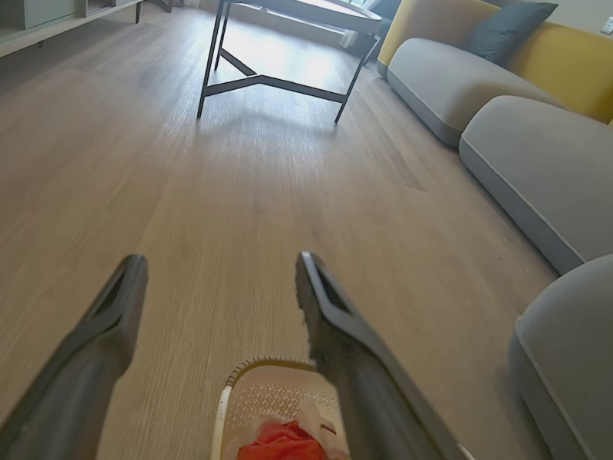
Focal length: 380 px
### When you look at this photo, can you tell me which of the two, point column 416, row 80 or point column 197, row 18, is positioned farther away from the camera that took it?
Point column 197, row 18.

### Which one is deeper in the image, point column 381, row 285 or point column 414, row 233?
Point column 414, row 233.

### Work out how far point column 381, row 285 is from point column 414, row 233.
About 1.0 ft.

### Looking at this photo, what's the depth of point column 318, row 84?
About 7.3 ft.

